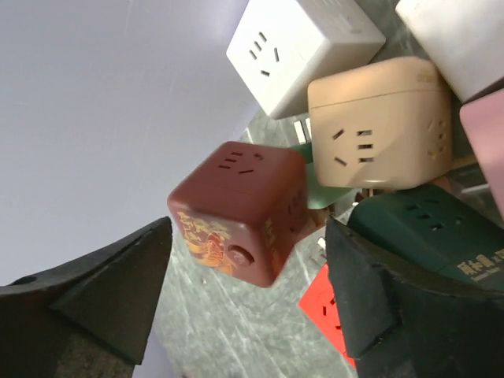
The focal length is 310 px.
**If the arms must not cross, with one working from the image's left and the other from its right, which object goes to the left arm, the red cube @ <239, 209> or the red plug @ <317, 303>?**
the red cube

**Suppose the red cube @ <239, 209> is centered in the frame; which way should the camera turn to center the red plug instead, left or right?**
right

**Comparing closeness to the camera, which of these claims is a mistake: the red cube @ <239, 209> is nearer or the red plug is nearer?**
the red plug is nearer

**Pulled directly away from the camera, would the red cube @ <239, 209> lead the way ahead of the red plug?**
no

